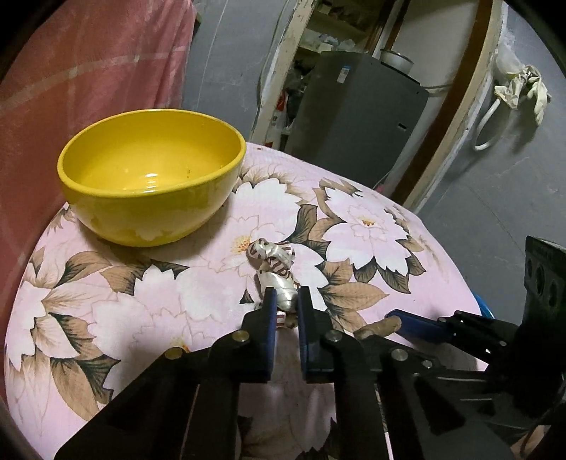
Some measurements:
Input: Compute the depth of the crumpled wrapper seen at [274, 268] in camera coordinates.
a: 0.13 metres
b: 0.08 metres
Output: a
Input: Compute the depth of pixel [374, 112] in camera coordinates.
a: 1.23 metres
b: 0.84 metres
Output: b
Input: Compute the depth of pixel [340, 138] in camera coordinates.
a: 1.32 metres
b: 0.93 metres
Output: b
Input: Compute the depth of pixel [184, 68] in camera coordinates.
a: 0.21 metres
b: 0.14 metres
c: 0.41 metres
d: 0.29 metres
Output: d
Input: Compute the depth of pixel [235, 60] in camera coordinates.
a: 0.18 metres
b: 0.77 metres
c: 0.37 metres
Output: c
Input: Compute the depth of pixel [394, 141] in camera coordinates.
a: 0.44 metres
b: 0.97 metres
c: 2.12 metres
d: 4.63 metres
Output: b
